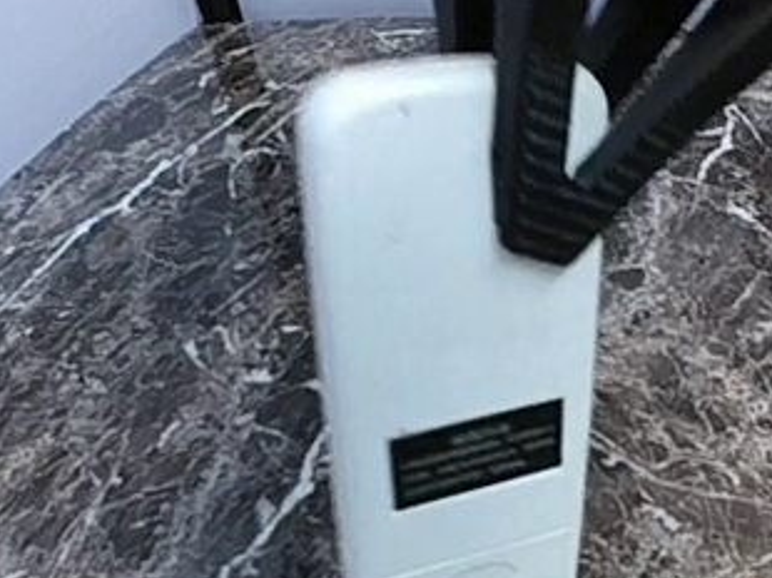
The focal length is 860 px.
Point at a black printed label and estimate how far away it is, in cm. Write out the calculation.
Location: (456, 459)
Edge pixels: (395, 475), (561, 433)
Apparent size = sqrt((561 - 395)^2 + (475 - 433)^2) = 171 px
Actual size ≈ 3.5 cm
Depth = focal length * actual size / apparent size = 860 * 3.5 / 171 = 17.6 cm
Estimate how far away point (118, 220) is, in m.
0.488
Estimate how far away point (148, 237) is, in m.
0.466
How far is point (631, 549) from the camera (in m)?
0.282
